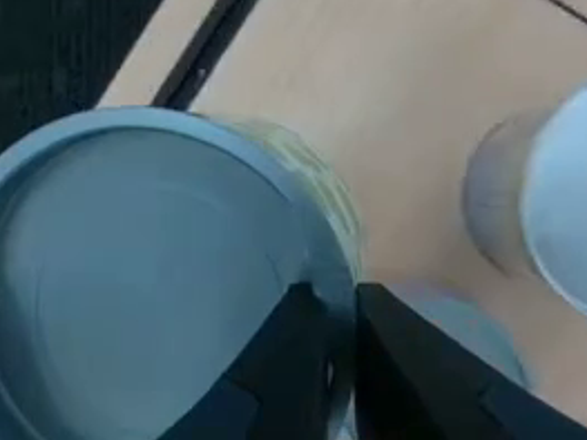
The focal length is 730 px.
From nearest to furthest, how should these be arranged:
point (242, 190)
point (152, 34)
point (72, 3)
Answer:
1. point (242, 190)
2. point (152, 34)
3. point (72, 3)

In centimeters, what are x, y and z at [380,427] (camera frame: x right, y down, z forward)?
(1.0, 2.4, 8.6)

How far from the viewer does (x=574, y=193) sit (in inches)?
7.16

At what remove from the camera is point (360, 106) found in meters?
0.282

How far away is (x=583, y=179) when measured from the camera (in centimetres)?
18.1

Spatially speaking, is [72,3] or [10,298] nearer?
[10,298]

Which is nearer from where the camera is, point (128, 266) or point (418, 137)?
point (128, 266)

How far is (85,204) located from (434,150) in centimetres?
18.7

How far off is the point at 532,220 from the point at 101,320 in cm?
11.3

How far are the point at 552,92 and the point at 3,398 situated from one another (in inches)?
8.99

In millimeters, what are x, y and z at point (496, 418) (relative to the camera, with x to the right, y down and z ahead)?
(18, 18, 67)

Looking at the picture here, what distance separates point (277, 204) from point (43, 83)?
549 millimetres

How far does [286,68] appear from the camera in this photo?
283 mm

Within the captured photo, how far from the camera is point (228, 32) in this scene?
12.01 inches

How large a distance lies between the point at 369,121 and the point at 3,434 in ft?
0.643

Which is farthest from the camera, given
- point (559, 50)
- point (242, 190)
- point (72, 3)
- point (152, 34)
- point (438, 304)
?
point (72, 3)

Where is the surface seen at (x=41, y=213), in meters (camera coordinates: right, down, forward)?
(-0.042, -0.001, 0.119)

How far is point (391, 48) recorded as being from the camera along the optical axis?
0.280 m

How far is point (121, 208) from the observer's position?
11.7 cm

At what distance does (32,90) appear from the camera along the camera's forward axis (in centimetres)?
60.9

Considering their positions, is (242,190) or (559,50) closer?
(242,190)

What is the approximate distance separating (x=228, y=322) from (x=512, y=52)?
0.661ft

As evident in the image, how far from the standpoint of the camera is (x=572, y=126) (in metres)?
0.182
